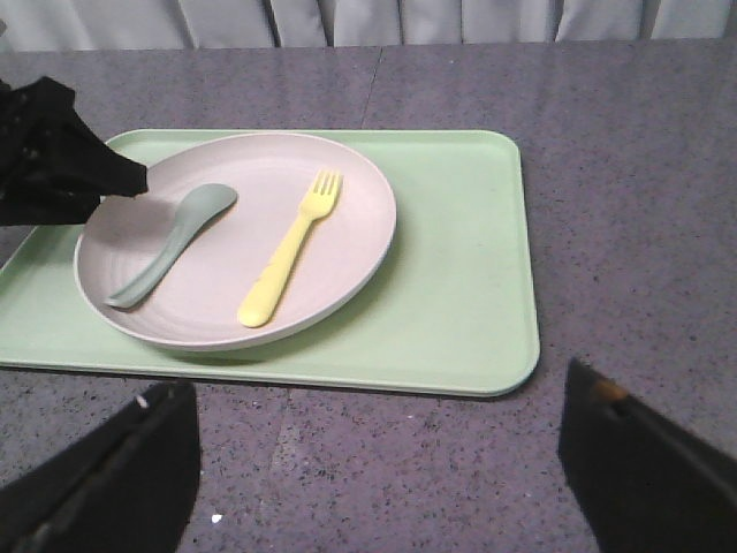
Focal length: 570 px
Gripper fingertips — closer to the plate near (x=270, y=167) or the green tray near (x=443, y=322)?
The green tray is the closer one.
Operator check: the fork near (x=257, y=308) left or right of TCP?
That's left.
Along the approach direction, how far must the gripper still advance to reach the fork near (x=257, y=308)?
It's 24.0 centimetres.
What's the along-axis gap between the gripper tips and the small grey-green spoon near (x=209, y=201)?
That'd be 34.1 centimetres.
How much lateral travel brings the tool tip in line with the small grey-green spoon near (x=209, y=201)?
Best guess: 12.9 centimetres to the left.
